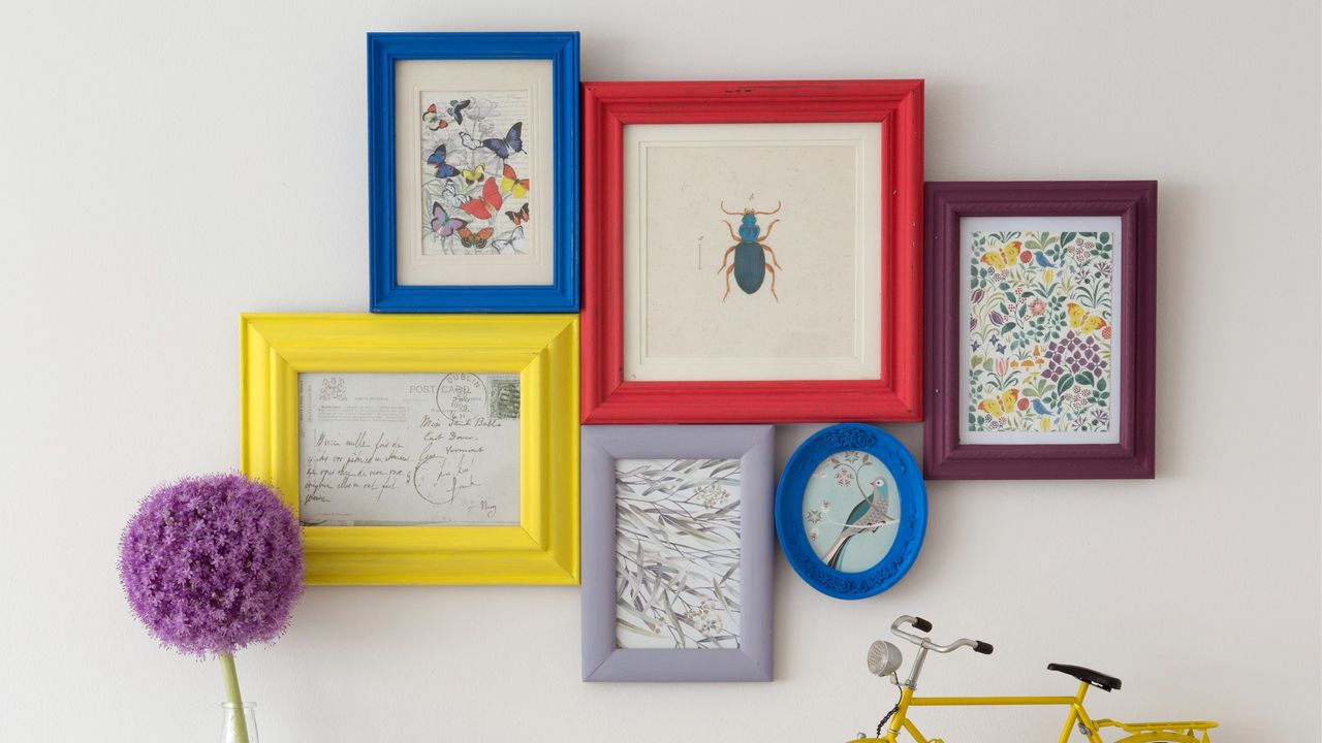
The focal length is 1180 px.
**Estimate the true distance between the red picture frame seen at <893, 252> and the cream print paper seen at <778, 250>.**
76 millimeters.

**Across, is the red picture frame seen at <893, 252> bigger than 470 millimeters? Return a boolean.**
False

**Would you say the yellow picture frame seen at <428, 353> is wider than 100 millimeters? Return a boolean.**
True

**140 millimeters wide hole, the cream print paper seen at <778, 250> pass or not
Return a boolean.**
False

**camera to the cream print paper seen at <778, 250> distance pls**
773 millimeters.

